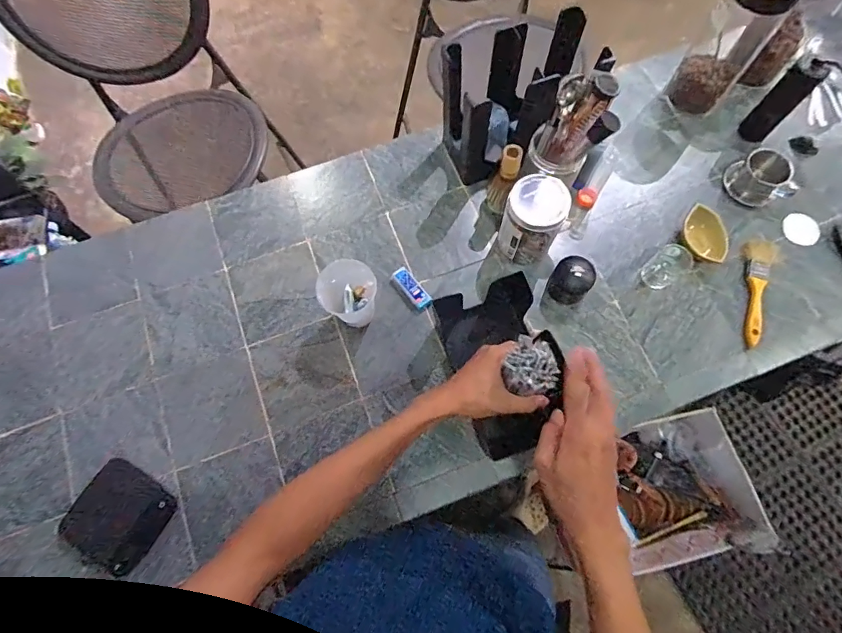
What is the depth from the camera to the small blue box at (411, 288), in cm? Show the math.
Edge pixels: (396, 270), (427, 307)
Physical span parallel to the image plane ≈ 8.1 cm
Span in pixels = √((427 - 396)² + (307 - 270)²) = 48 px
Focal length ≈ 450 px
Distance = focal length × physical span / span in pixels = 450 × 8.1 / 48 = 75.9 cm
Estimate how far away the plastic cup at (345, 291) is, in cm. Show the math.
Edge pixels: (348, 258), (348, 325)
Physical span parallel to the image plane ≈ 10.7 cm
Span in pixels = 325 - 258 = 67 px
Distance = focal length × physical span / span in pixels = 450 × 10.7 / 67 = 71.9 cm
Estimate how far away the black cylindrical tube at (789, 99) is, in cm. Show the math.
Edge pixels: (740, 138), (827, 60)
Physical span parallel to the image plane ≈ 20.4 cm
Span in pixels = √((827 - 740)² + (138 - 60)²) = 117 px
Distance = focal length × physical span / span in pixels = 450 × 20.4 / 117 = 78.5 cm
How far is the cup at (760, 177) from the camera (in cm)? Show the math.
Edge pixels: (724, 191), (793, 164)
Physical span parallel to the image plane ≈ 12.9 cm
Span in pixels = √((793 - 724)² + (191 - 164)²) = 74 px
Distance = focal length × physical span / span in pixels = 450 × 12.9 / 74 = 78.4 cm
